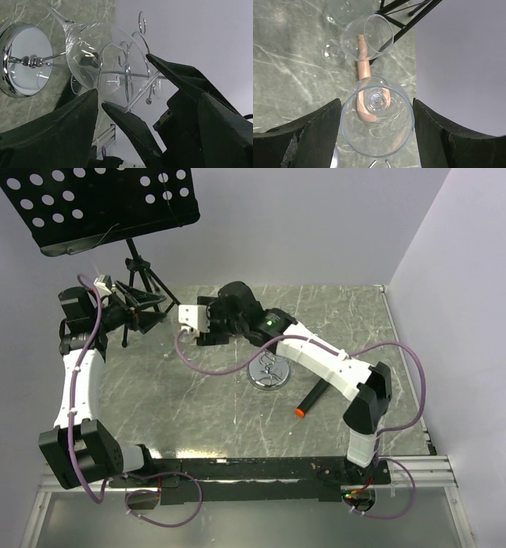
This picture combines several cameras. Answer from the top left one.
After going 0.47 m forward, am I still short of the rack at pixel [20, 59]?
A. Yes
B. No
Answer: B
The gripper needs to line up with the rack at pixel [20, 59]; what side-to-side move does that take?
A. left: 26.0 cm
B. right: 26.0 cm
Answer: A
